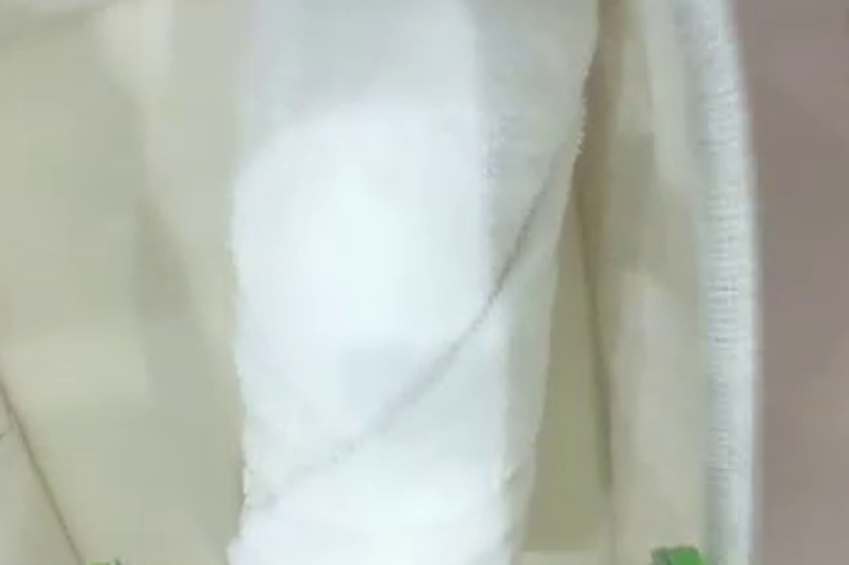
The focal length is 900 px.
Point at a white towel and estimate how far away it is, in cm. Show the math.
Pixel: (396, 341)
Edges: (232, 305), (552, 320)
Size in the image = √((552 − 232)² + (320 − 305)²) = 320 px
Real size ≈ 7.3 cm
Depth = focal length × real size / size in the image = 900 × 7.3 / 320 = 20.5 cm
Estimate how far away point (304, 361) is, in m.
0.196
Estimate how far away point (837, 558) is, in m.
0.296
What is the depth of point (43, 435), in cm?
29.3
